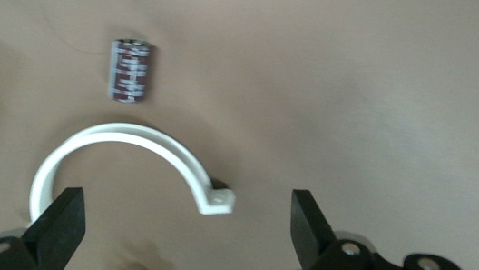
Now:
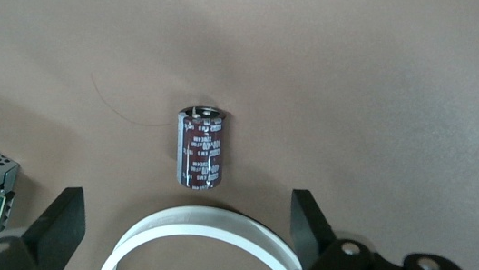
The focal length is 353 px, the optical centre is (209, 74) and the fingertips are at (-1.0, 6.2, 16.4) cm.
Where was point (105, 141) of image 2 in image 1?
[50, 63]
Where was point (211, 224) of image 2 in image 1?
[135, 134]
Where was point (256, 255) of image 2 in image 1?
[168, 159]
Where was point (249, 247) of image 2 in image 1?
[163, 153]
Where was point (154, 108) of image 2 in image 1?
[94, 38]
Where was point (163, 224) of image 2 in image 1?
[96, 132]
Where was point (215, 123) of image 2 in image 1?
[143, 49]
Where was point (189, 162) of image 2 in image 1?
[117, 79]
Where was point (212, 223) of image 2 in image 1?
[135, 134]
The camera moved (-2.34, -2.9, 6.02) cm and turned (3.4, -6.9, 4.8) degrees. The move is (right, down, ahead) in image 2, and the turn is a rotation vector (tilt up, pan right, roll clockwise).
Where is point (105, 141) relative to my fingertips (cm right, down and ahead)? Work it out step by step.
Match in image 1: (50, 63)
Lens distortion: small
Corrected for the turn = (50, 63) rotated by (-3.4, 6.9, -4.8) degrees = (99, 95)
Disparity in y = 95 - 141 = -46 px
Pixels from centre = 95 - 74 = 21 px
Depth = (focal length × move down - pixels from centre × move ahead) / disparity = (353 × (-2.9) - 21 × 6.02) / (-46) = (-1023.7 - 126.42) / (-46) = -1150.12 / (-46) = 25.0 cm
Right of the camera = (x - centre x) × depth / focal length = (105 - 209) × 25.0 / 353 = -7.4 cm
Down from the camera = (y - centre y) × depth / focal length = (141 - 74) × 25.0 / 353 = 4.7 cm
From the fingertips = (right, down, depth) - fingertips = (-7.4, 4.7, 25.0) - (-1.0, 6.2, 16.4) = (-6.4, -1.5, 8.6) cm
Between the fingers? no
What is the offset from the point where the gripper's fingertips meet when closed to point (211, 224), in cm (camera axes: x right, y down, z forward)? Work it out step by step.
Match in image 1: (135, 134)
Lens distortion: small
Corrected for the turn = (135, 134) rotated by (-3.4, 6.9, -4.8) degrees = (184, 159)
Disparity in y = 159 - 224 = -65 px
Pixels from centre = 159 - 74 = 85 px
Depth = (focal length × move down - pixels from centre × move ahead) / disparity = (353 × (-2.9) - 85 × 6.02) / (-65) = (-1023.7 - 511.7) / (-65) = -1535.4 / (-65) = 23.6 cm
Right of the camera = (x - centre x) × depth / focal length = (211 - 209) × 23.6 / 353 = 0.1 cm
Down from the camera = (y - centre y) × depth / focal length = (224 - 74) × 23.6 / 353 = 10.0 cm
From the fingertips = (right, down, depth) - fingertips = (0.1, 10.0, 23.6) - (-1.0, 6.2, 16.4) = (1.1, 3.8, 7.2) cm
Between the fingers? no
